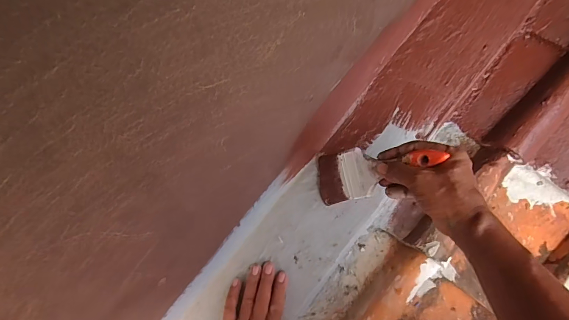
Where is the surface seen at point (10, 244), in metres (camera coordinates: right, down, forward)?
(-0.146, 0.045, 0.178)

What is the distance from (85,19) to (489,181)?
605 millimetres

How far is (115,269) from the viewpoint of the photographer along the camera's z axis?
28.1cm

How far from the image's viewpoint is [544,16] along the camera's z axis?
24.27 inches

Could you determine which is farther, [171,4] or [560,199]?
[560,199]

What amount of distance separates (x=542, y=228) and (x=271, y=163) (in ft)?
1.586

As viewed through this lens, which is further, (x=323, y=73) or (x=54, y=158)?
(x=323, y=73)

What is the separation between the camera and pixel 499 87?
61.2 centimetres

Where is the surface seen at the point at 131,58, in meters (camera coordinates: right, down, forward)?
(-0.076, -0.050, 0.165)

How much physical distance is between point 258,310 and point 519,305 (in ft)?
1.146

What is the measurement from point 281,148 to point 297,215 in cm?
17.0

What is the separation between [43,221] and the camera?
0.185 meters

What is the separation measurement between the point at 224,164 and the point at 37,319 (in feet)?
0.596

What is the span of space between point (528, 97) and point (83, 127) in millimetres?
680

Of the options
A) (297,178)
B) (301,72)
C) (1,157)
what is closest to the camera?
(1,157)

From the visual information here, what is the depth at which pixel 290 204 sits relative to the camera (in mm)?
553

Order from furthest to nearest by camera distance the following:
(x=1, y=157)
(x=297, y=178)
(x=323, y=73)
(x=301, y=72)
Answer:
(x=297, y=178), (x=323, y=73), (x=301, y=72), (x=1, y=157)

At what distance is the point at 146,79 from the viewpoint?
181mm

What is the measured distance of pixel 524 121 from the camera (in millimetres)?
563

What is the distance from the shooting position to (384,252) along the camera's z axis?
60.8cm

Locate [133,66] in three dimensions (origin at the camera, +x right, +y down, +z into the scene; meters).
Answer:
(-0.077, -0.047, 0.170)

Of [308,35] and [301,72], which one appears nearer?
[308,35]

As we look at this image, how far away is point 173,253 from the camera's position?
364 mm
